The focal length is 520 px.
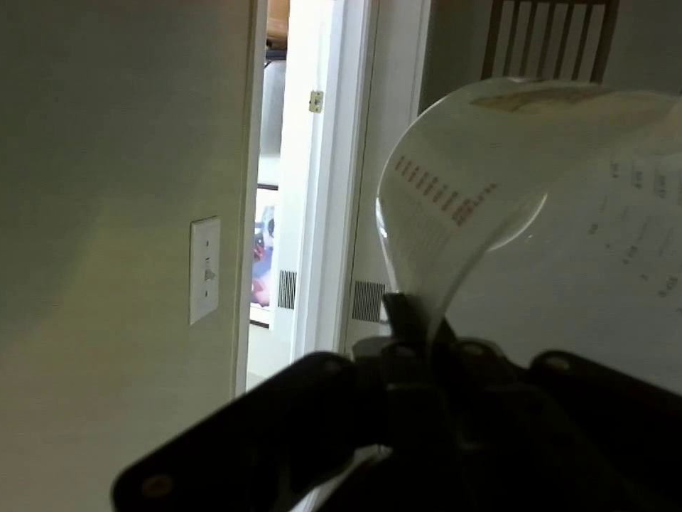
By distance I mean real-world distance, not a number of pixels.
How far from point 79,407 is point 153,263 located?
0.438 feet

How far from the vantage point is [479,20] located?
1.79 meters

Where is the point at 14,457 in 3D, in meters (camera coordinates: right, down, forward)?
(-0.224, 0.138, 0.347)

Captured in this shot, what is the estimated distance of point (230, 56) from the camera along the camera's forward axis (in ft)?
1.76

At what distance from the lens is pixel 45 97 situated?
1.086 ft

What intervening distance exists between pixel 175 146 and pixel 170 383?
23.6 cm

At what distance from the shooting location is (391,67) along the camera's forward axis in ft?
4.63

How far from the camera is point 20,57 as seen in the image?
0.31m

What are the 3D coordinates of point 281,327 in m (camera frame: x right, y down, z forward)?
(-0.203, 0.243, 1.764)

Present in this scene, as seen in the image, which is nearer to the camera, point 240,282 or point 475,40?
point 240,282

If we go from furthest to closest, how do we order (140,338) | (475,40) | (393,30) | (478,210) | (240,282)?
(475,40)
(393,30)
(240,282)
(140,338)
(478,210)

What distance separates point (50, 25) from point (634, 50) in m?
1.98

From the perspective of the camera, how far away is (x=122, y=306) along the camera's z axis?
43.0cm

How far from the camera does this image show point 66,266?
36.7 centimetres

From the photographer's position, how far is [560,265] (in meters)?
0.21

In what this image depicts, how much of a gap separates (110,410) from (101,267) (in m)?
0.13

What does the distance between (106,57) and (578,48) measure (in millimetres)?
1849

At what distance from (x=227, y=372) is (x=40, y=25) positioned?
0.44m

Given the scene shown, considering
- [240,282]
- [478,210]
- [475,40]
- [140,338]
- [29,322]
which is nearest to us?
[478,210]

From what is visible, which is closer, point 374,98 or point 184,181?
point 184,181

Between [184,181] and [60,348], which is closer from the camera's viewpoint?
[60,348]

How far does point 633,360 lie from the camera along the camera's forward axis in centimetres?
20.3

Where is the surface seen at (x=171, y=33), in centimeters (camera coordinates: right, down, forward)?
(-14.6, -19.2, 44.4)
